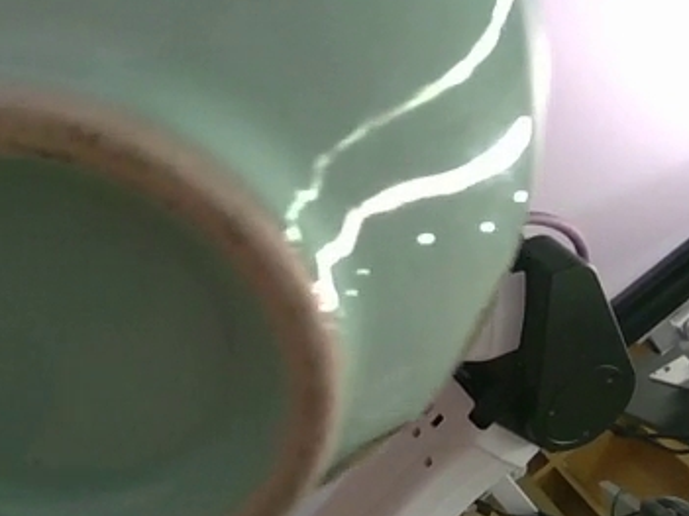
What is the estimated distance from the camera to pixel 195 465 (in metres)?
0.071

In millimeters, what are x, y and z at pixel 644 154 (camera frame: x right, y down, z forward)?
(298, -104, 798)

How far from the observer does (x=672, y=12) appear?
2.420ft

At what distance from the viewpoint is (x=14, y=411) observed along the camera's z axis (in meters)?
0.070

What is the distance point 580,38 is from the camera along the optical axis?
0.714 metres

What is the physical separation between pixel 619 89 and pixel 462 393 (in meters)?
0.449

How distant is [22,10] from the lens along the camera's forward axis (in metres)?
0.063

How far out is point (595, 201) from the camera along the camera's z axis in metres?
0.802

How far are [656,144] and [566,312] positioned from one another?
1.622 feet

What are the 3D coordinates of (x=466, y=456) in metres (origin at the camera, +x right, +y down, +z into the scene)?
(0.064, 0.106, 0.416)

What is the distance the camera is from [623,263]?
84.7cm

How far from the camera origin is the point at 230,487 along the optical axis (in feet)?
0.228

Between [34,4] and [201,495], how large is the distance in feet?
0.152

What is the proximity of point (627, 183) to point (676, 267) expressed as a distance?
12.3 centimetres

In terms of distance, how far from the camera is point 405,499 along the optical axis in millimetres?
426

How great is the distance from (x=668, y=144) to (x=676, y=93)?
0.171 feet

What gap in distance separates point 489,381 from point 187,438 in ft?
1.156

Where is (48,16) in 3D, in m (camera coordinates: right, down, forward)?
(-0.025, -0.020, 0.063)
